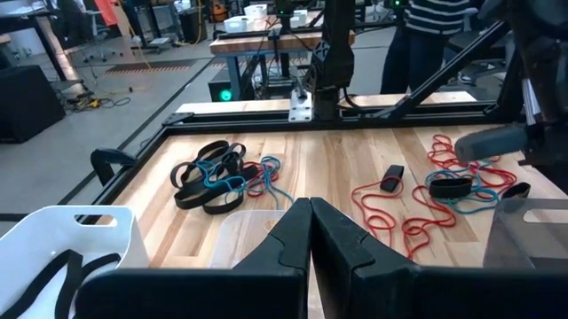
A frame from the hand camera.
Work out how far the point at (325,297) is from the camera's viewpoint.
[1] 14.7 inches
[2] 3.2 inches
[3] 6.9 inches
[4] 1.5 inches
2
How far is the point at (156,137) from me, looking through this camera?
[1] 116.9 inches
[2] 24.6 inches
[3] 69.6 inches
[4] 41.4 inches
2
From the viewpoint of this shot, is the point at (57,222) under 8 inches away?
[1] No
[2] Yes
1
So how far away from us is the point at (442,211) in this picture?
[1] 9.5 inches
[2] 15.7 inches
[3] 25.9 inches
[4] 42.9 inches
2
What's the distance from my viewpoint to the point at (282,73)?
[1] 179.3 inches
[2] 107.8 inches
2
